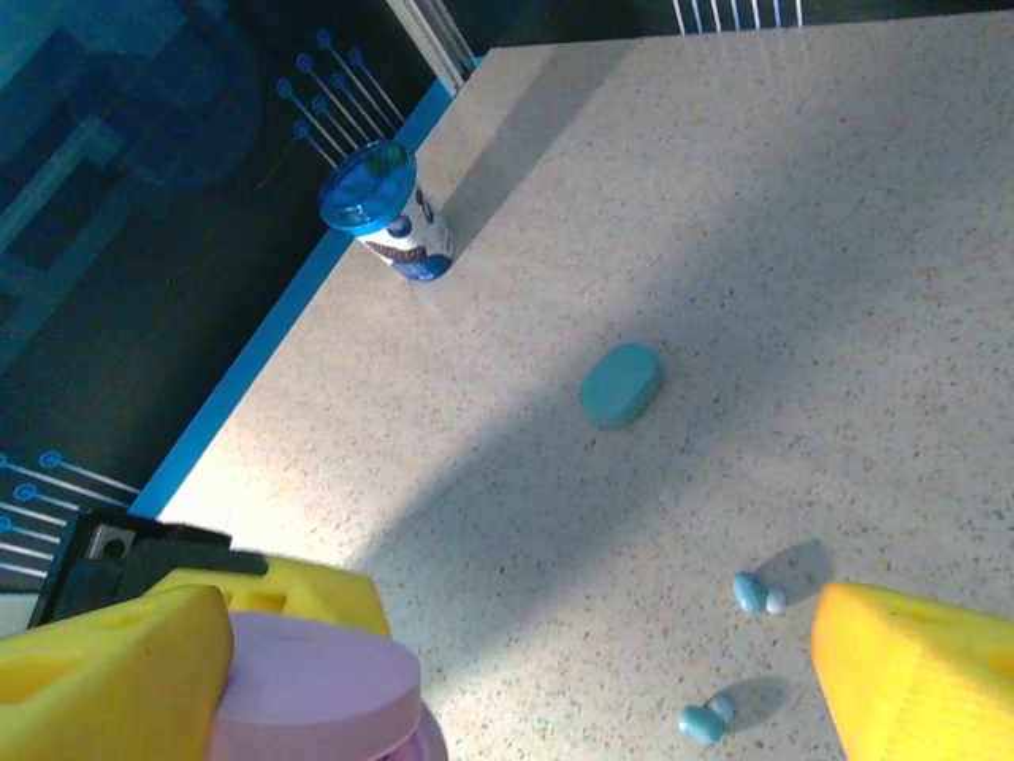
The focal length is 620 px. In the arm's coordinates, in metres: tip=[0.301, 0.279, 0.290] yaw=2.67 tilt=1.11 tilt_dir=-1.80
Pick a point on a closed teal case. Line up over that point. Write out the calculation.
Closed teal case: at (620, 386)
Spot straight below the gripper: (776, 743)
Error right in the image: about -0.047 m
Error up in the image: about 0.206 m
Image right, in the arm's axes = (cos(yaw), sin(yaw)) = (cos(2.67), sin(2.67)) = (-0.891, 0.454)
Image up, in the arm's axes = (-sin(yaw), cos(yaw)) = (-0.454, -0.891)
Move = error right * image right + error up * image up = -0.047 * (-0.891, 0.454) + 0.206 * (-0.454, -0.891) = (-0.052, -0.205) m
New position = tip + move = (0.301, 0.279) + (-0.052, -0.205) = (0.249, 0.074) m
Distance to move = sqrt((-0.052)^2 + (-0.205)^2) = 0.211 m
Lined up before the move (within 0.02 m)? 0.211 >= 0.02, so no
